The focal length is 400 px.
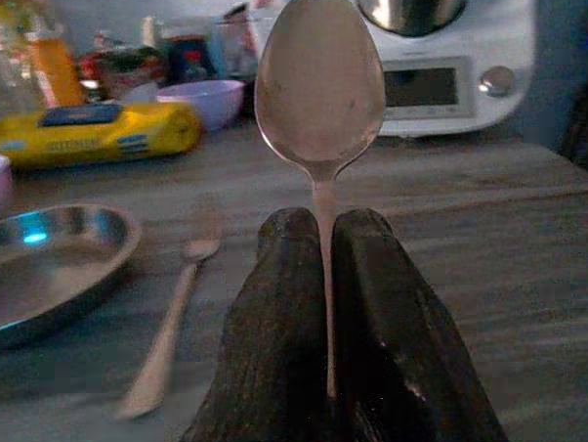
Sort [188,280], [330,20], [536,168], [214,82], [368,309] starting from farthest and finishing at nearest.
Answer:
[214,82], [536,168], [188,280], [330,20], [368,309]

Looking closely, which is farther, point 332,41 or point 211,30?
point 211,30

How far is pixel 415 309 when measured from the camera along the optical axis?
6.2 centimetres

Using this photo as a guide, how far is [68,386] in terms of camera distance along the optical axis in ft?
0.608

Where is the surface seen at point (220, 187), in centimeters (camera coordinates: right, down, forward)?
(-7.2, -3.3, 38.6)

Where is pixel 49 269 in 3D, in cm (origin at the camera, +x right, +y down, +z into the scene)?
(-17.0, 3.3, 27.1)

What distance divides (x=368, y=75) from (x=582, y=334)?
16.1 cm

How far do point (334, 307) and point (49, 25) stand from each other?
804mm

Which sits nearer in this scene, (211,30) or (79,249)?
(79,249)

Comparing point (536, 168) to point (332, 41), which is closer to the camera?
point (332, 41)

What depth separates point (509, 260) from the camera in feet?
0.792

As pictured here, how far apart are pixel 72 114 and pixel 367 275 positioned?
522mm

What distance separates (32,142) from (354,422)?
501mm

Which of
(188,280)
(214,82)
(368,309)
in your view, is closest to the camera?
(368,309)

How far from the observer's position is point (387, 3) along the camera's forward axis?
476mm

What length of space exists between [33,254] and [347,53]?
0.275 m

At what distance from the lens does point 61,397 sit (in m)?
0.180

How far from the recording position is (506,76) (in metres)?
0.435

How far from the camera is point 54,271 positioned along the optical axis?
26.9 cm

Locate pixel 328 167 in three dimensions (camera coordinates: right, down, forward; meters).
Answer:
(0.011, -0.016, 0.120)

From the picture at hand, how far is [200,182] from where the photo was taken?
405 millimetres

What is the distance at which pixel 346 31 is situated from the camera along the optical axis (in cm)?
12.2
